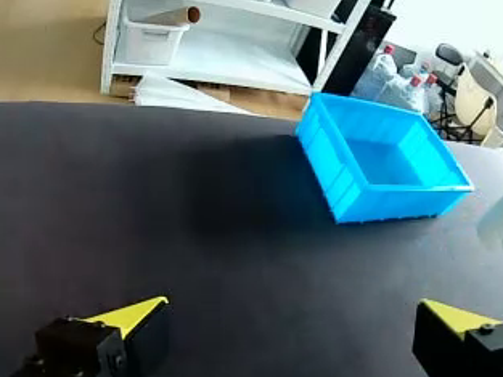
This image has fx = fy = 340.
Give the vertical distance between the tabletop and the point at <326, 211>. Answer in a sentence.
Its height is 0.0 cm.

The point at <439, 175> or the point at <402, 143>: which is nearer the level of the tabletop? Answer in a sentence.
The point at <402, 143> is lower.

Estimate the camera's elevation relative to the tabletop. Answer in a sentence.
It's 27.7 cm up.

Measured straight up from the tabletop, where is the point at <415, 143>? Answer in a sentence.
Its height is 3.8 cm.

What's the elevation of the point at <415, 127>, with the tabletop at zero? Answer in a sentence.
It's 5.5 cm up.

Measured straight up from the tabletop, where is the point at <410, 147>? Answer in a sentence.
It's 2.7 cm up.

